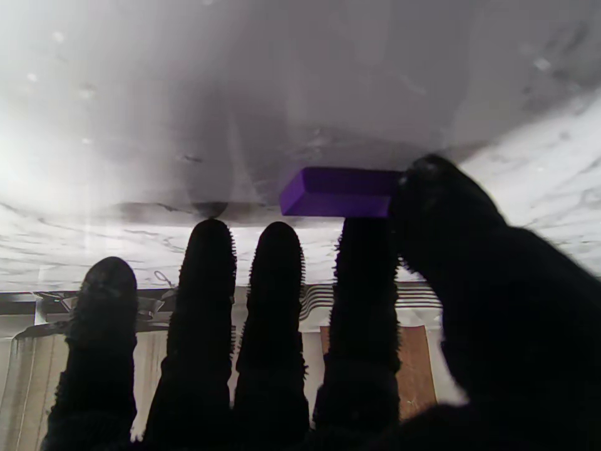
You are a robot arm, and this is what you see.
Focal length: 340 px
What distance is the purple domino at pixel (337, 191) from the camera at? 90 millimeters
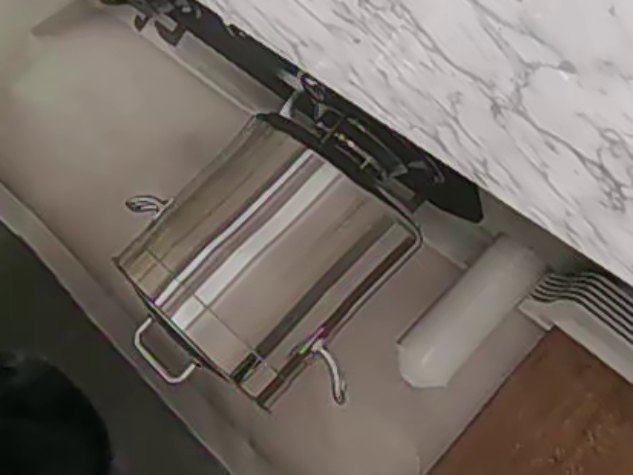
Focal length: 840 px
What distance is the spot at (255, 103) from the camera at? 977 millimeters
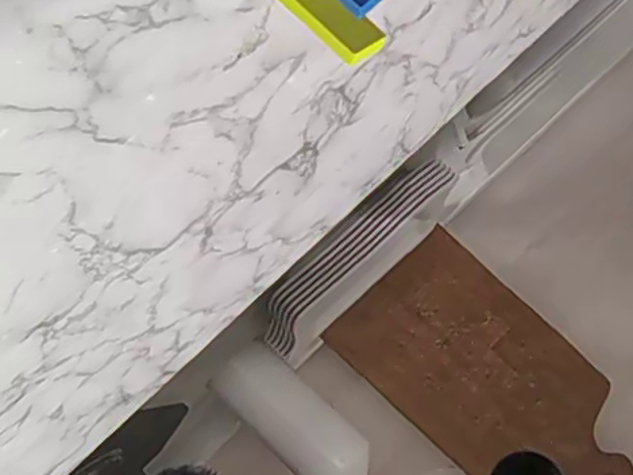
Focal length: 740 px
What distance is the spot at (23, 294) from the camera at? 340 millimeters
